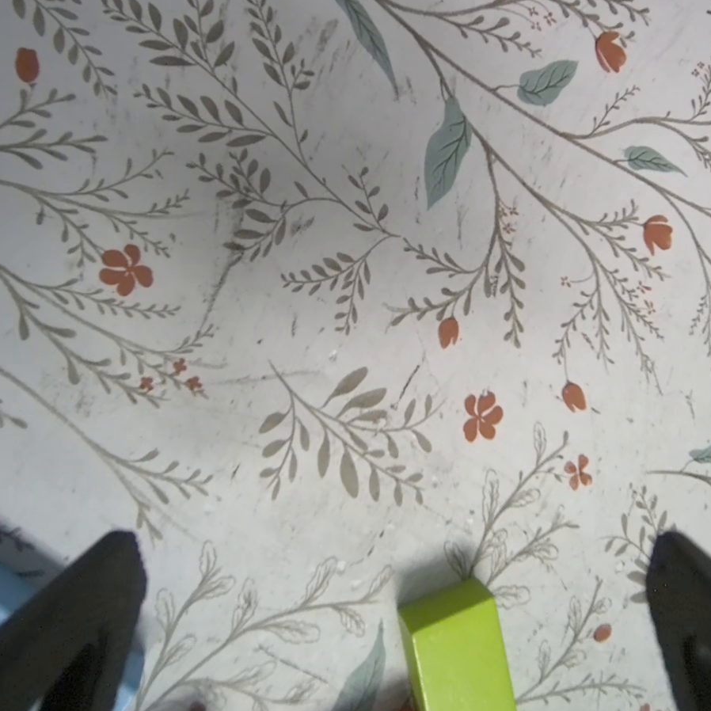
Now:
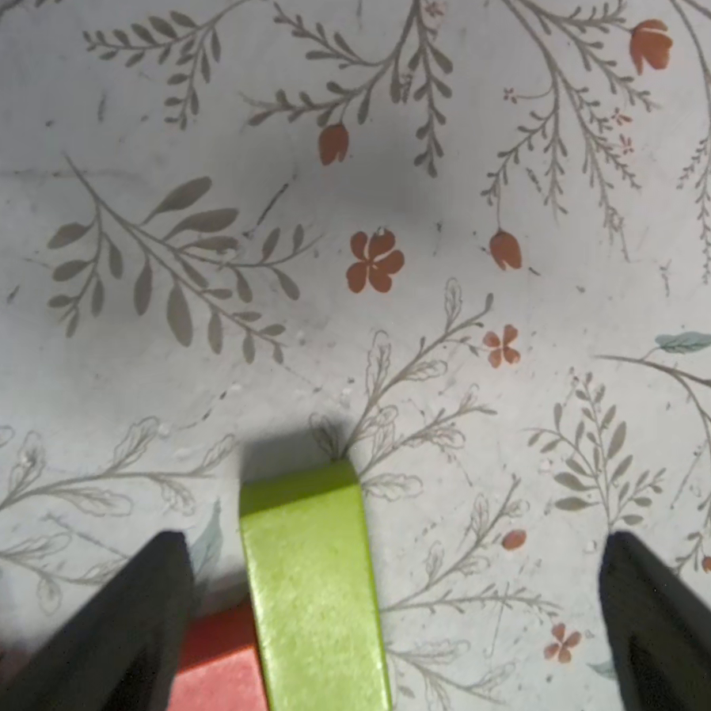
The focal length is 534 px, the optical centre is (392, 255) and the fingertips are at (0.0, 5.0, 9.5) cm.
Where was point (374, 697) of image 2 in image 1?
out of view
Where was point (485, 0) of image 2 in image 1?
[542, 217]
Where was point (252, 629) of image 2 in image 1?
out of view
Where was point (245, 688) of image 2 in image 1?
out of view
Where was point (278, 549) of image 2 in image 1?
[439, 657]
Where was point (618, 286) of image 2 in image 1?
[657, 414]
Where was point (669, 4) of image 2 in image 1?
[667, 203]
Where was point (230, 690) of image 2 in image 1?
out of view
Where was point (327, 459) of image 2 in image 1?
[458, 578]
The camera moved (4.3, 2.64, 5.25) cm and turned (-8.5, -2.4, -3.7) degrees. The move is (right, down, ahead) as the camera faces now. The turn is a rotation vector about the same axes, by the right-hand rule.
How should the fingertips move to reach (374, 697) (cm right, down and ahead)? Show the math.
Same point in image 1: out of view, so can't triangulate
Estimated depth ≈ 13.8 cm
Right of the camera ≈ -0.4 cm
Down from the camera ≈ 10.7 cm
From the fingertips = (right, down, depth) - fingertips = (-0.4, 10.7, 13.8) - (0.0, 5.0, 9.5) = (-0.4, 5.7, 4.3) cm
Between the fingers? no
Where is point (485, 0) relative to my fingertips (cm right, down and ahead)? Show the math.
Same point in image 1: (542, 217)
Lens distortion: small, but non-square pixels can throw off triangulation
Estimated depth ≈ 14.8 cm
Right of the camera ≈ 2.6 cm
Down from the camera ≈ -6.6 cm
From the fingertips = (right, down, depth) - fingertips = (2.6, -6.6, 14.8) - (0.0, 5.0, 9.5) = (2.6, -11.6, 5.3) cm
Between the fingers? no
